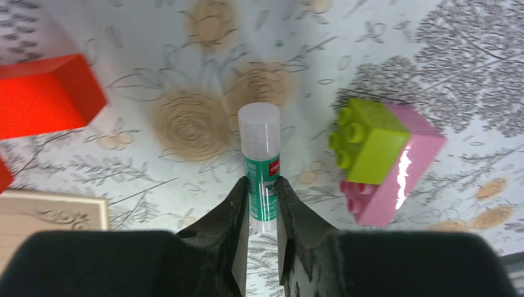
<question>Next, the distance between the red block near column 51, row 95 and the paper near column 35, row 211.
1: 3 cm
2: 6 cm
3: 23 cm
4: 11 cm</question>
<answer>4: 11 cm</answer>
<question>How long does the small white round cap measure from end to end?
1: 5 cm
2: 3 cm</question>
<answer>2: 3 cm</answer>
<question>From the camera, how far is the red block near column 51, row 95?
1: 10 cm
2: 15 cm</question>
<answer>1: 10 cm</answer>
